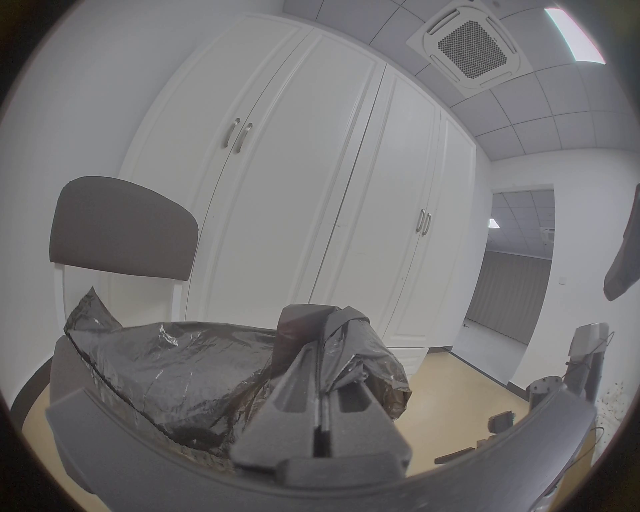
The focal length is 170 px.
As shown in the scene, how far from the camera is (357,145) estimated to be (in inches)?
22.04

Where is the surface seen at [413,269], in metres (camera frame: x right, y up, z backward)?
(0.420, -0.059, -0.715)

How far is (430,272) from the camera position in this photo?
75.4 cm

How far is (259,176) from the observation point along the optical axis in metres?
0.487

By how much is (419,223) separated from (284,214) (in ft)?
1.872

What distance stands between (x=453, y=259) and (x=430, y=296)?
25.0cm

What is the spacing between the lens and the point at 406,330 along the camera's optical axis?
30.12 inches

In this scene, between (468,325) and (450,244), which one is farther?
(468,325)

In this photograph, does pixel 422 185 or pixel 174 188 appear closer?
pixel 174 188

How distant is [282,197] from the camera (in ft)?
1.698

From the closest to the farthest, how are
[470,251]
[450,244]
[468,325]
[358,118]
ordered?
[358,118], [450,244], [470,251], [468,325]

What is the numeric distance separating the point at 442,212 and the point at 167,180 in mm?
1125

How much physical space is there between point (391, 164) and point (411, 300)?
1.988ft

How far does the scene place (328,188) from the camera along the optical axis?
0.554 meters

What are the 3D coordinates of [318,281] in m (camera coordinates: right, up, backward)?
(-0.005, -0.088, -0.590)

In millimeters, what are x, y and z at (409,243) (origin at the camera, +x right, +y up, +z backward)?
(383, 56, -687)

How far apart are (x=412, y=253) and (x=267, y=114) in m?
0.775

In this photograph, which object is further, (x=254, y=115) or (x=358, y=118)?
(x=358, y=118)

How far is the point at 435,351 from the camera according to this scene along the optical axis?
1.761 m

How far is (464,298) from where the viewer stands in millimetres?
1857

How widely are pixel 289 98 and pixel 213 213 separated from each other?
47.1cm

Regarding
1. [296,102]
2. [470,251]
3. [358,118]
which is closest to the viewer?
[296,102]

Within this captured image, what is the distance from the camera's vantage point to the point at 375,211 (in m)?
0.616
